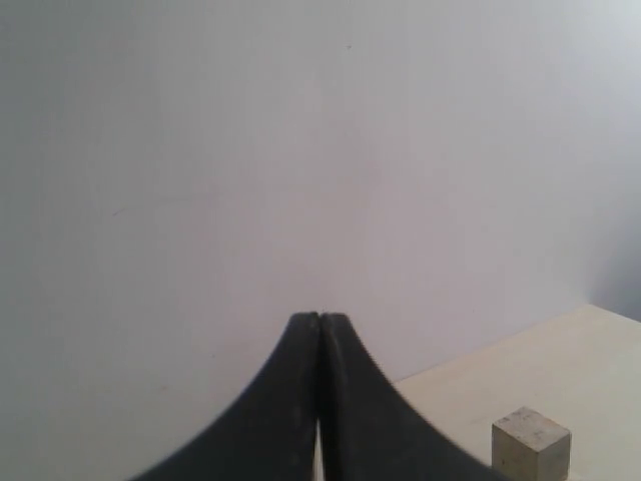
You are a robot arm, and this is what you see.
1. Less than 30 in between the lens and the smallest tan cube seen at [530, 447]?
Yes.
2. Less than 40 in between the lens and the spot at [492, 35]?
Yes.
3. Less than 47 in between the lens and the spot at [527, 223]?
Yes.
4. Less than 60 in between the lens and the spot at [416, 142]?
Yes.
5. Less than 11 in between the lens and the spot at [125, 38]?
No.
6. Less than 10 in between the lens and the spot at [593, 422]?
No.
